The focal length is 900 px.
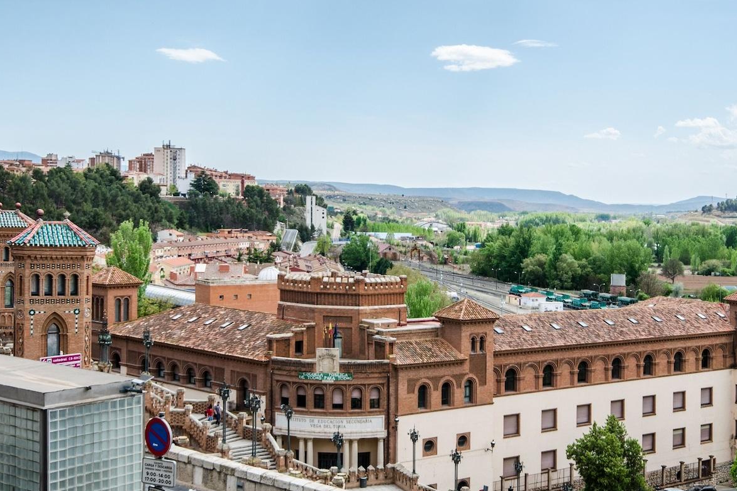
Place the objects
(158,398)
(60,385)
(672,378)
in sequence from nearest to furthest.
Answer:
(60,385) → (158,398) → (672,378)

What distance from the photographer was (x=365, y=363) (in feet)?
114

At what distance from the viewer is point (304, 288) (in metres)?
38.0

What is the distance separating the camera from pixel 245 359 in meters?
36.5

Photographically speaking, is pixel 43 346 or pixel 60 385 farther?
pixel 43 346

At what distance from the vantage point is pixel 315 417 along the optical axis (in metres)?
34.5

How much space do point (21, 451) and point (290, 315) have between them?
2835cm

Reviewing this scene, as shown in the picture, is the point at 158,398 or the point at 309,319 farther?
the point at 309,319

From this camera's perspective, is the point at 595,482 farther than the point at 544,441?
No

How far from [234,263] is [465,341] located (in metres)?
44.3

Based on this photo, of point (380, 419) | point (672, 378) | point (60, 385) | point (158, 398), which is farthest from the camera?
point (672, 378)

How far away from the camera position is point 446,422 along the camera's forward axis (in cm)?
3576

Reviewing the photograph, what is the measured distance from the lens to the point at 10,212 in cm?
4282

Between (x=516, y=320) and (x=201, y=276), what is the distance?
101ft

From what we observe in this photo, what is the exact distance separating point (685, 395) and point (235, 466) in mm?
30922

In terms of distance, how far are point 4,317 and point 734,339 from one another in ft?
109

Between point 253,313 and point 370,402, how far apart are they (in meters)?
8.69

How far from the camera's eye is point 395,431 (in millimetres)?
34633

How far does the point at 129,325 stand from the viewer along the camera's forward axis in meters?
43.3

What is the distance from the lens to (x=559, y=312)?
4109 centimetres

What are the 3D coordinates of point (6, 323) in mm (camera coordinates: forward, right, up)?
(39016, -14808, -3161)

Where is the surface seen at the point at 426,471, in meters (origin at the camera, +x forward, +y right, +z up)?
(35.11, 2.24, -8.64)

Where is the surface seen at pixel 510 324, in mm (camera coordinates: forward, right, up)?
(39022, 6184, -3434)
